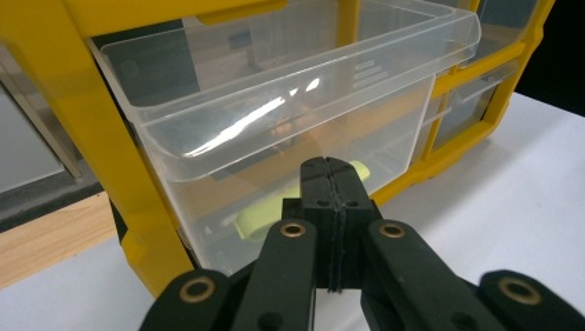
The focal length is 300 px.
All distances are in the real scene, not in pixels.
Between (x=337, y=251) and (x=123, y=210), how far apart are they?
95 mm

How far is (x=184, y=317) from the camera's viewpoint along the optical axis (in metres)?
0.051

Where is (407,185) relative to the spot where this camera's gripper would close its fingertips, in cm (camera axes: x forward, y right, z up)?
(18.8, 10.6, -1.3)

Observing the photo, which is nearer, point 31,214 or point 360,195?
point 360,195

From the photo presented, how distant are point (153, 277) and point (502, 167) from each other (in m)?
0.363

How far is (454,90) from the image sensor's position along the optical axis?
0.256 m

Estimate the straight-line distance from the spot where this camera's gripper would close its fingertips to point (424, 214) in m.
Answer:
0.217

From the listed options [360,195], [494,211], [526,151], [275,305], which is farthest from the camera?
[526,151]

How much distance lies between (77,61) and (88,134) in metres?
0.025

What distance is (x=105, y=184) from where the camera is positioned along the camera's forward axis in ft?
0.381

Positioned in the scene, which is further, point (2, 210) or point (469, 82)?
point (2, 210)

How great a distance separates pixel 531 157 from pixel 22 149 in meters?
1.487

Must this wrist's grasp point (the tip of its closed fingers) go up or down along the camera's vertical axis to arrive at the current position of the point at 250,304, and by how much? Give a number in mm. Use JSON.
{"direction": "down", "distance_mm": 17}

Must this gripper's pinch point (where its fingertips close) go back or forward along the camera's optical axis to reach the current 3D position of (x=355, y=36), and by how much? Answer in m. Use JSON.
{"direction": "forward", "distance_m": 0.045}

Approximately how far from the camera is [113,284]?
24.7cm

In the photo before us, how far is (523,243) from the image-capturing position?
0.264m

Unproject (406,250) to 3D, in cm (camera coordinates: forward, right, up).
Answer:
(6.7, 2.5, -1.9)

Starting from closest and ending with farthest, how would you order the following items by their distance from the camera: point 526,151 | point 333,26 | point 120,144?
point 120,144 < point 333,26 < point 526,151

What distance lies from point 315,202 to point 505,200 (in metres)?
0.301

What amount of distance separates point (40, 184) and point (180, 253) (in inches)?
55.13

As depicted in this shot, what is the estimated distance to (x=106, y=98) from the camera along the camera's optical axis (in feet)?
0.326

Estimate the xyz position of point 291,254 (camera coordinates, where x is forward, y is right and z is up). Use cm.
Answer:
(6.6, 0.0, -1.9)

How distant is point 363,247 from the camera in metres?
0.078

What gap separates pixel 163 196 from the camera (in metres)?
0.137

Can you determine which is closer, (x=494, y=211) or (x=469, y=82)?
(x=469, y=82)

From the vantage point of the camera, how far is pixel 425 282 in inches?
2.24

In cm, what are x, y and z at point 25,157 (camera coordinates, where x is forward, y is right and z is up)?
(111.7, -100.7, 2.9)
